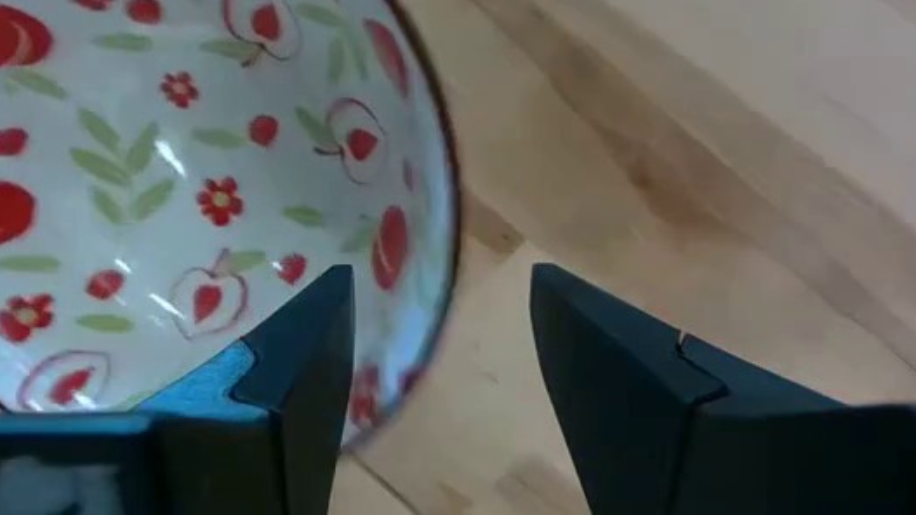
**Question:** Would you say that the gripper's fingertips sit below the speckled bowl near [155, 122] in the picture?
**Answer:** Yes.

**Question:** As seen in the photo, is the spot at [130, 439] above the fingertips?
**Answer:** No.

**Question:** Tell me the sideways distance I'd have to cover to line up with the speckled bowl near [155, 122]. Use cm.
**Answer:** Something like 7.6 cm to the left.

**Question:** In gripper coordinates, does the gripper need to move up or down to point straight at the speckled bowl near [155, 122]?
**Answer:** Move the gripper up.

